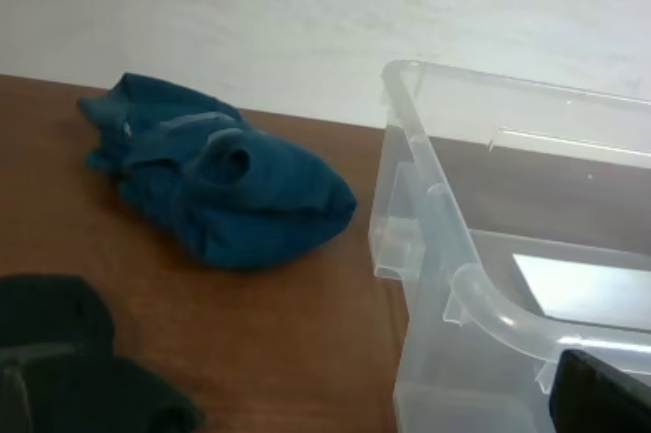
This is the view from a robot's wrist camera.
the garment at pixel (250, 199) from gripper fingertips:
26.8 cm
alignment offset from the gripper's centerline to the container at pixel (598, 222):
right 25.5 cm, then down 15.1 cm
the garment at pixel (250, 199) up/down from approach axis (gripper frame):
down 9.1 cm
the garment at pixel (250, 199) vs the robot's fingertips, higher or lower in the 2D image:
higher
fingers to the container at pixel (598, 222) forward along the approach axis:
32.5 cm
